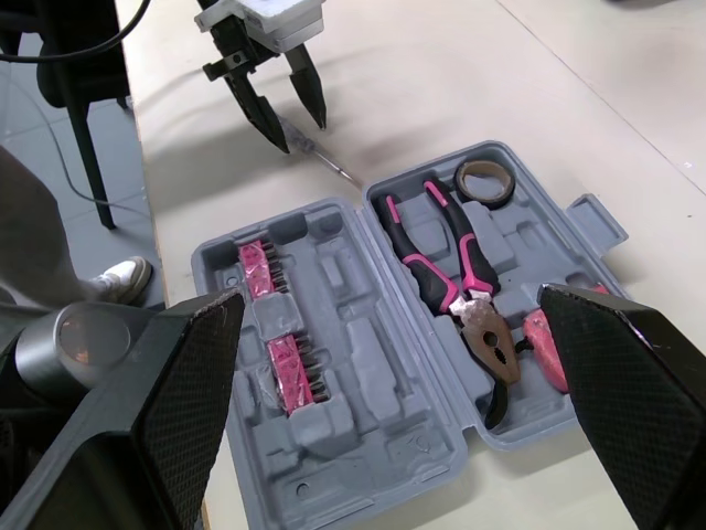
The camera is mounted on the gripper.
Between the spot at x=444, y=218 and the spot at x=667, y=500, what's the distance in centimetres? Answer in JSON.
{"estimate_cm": 25.2}

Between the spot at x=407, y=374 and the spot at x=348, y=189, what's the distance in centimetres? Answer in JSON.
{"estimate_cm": 15.0}

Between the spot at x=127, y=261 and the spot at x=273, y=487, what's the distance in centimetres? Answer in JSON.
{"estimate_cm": 106.7}

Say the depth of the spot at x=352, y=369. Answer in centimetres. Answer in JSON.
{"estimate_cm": 24.4}

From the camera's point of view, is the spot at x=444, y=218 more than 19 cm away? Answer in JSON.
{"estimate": true}

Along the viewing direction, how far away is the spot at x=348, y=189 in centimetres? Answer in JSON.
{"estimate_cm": 32.7}

